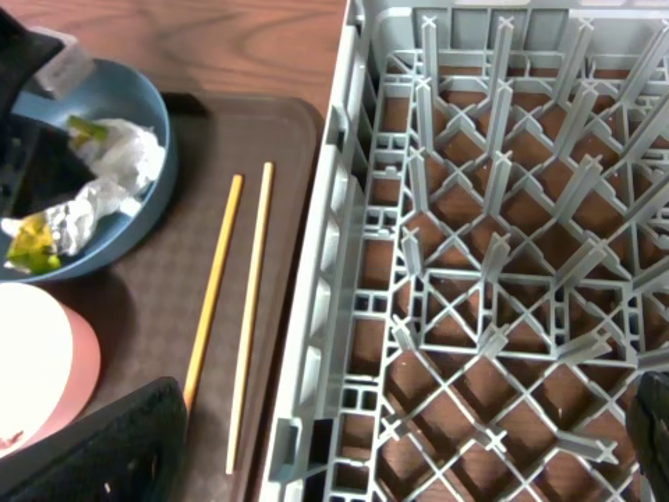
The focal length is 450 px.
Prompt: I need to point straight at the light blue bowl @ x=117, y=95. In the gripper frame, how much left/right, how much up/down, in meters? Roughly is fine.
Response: 0.25m to the left / 0.03m up.

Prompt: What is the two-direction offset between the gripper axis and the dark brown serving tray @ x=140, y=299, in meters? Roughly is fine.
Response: 0.21m to the left / 0.11m down.

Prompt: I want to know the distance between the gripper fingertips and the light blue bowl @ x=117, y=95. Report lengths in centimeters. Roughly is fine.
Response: 42cm.

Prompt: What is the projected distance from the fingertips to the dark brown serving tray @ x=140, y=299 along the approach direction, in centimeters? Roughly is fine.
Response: 24cm.

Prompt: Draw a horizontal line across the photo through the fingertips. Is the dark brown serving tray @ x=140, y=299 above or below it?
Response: Above.

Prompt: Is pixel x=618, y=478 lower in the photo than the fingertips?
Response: Yes.

